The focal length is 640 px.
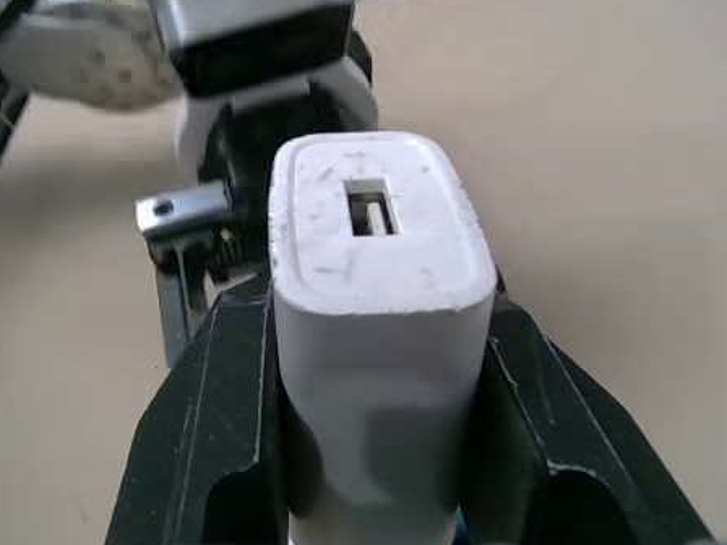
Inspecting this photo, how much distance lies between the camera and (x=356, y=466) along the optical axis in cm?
7.1

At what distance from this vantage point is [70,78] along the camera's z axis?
0.753 feet

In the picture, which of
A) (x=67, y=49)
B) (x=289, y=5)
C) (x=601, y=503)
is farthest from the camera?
(x=67, y=49)

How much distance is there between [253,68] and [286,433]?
96mm

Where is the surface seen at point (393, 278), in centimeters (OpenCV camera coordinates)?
(0.3, 0.0, 6.4)

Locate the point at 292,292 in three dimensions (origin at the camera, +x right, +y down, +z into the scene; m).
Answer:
(-0.007, 0.002, 0.062)

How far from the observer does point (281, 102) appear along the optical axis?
0.166 metres

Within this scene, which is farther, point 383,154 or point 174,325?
point 174,325

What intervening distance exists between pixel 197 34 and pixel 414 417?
0.090 meters

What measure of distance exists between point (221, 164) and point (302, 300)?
0.370ft

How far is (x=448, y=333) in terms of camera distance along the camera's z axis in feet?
0.207

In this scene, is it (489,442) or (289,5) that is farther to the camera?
(289,5)

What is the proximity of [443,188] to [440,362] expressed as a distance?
0.86 inches

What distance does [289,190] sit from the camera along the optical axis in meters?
0.074

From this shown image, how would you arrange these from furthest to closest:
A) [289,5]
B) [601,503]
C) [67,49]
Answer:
[67,49] > [289,5] > [601,503]

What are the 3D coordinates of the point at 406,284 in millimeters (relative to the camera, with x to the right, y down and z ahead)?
(4, 1, 63)

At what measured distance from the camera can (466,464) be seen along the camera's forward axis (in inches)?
3.02

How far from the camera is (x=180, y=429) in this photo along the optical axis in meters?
0.061

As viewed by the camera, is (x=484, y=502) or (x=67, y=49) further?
(x=67, y=49)

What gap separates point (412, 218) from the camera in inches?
2.81

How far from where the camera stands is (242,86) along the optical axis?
0.153 metres

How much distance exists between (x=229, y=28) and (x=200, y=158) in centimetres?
6.0
